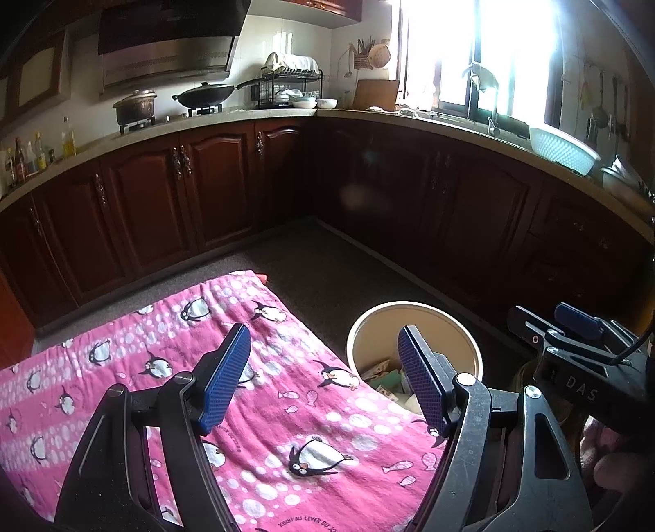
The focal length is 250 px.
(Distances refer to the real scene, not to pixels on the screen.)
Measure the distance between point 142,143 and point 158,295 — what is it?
0.77 metres

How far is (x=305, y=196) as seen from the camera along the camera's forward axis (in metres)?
1.61

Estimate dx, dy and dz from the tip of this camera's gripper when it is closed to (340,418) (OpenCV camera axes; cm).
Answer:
(1.8, 12.4, 10.1)

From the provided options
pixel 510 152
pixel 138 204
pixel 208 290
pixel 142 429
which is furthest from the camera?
pixel 138 204

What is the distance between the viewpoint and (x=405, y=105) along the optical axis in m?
1.40

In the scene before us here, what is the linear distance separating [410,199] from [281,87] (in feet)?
4.17

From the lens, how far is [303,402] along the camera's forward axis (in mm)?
255

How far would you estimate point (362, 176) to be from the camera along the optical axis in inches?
49.84

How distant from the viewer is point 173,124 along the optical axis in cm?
84.8

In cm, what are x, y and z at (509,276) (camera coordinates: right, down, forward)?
(74.7, 3.3, 81.5)

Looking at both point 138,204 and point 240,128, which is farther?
point 240,128

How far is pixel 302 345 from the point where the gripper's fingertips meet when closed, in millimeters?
208

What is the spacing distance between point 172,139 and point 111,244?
580mm

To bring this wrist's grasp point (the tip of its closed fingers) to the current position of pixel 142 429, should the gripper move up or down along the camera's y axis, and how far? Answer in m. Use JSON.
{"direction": "down", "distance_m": 0.024}

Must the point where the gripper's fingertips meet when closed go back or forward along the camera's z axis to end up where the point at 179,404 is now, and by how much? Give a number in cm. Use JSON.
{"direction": "back", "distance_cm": 6.9}

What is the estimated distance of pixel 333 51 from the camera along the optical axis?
62.90 inches

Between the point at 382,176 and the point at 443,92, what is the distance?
0.90 m

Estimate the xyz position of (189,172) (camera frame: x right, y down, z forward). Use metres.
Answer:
(-0.650, -0.460, 1.037)

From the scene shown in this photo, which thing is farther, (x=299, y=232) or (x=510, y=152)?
(x=299, y=232)

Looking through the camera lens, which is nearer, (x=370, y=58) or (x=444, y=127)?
(x=444, y=127)

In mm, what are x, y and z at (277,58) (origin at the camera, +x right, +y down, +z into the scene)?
(-311, -1417, 1248)

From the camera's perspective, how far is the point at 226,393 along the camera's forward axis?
85 mm

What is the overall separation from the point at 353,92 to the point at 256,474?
2.19m

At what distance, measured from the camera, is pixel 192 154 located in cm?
99.9

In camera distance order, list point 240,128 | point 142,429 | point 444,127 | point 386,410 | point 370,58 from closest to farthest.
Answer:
point 142,429 < point 386,410 < point 444,127 < point 240,128 < point 370,58

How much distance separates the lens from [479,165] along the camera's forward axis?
76.5 cm

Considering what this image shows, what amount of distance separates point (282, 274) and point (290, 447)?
3.725 feet
